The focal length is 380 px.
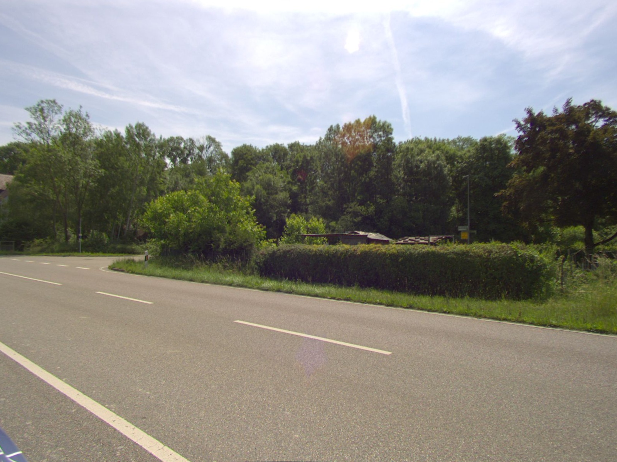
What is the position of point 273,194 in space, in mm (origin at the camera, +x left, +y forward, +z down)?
(4987, 54195, -5079)

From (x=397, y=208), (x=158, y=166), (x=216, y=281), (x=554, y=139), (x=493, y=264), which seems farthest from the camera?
(x=397, y=208)

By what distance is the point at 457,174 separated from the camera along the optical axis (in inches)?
2117

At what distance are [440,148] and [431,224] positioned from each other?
41.5 feet

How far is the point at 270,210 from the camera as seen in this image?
54.3m

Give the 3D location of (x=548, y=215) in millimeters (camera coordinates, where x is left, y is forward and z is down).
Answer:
(-20444, 33957, -1340)

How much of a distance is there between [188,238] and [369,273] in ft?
35.8

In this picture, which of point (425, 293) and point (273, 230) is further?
point (273, 230)

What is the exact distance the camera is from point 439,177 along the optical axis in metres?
50.7

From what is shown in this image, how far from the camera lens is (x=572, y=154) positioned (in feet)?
91.9

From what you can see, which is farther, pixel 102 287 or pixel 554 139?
pixel 554 139

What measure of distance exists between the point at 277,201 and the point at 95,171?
24.3 m

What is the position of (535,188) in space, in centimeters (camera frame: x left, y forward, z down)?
(-1751, 3068, -316)

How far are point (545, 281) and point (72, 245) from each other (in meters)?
41.8

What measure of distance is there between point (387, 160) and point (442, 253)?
42421 millimetres

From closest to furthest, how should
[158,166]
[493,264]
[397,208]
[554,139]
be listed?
[493,264]
[554,139]
[158,166]
[397,208]

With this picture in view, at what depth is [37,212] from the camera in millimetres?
51919

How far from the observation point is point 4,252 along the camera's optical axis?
113 ft

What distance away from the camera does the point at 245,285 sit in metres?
12.5

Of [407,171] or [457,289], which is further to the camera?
[407,171]

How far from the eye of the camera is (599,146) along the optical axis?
26932mm

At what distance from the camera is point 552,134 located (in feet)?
99.8

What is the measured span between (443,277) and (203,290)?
7.28 meters
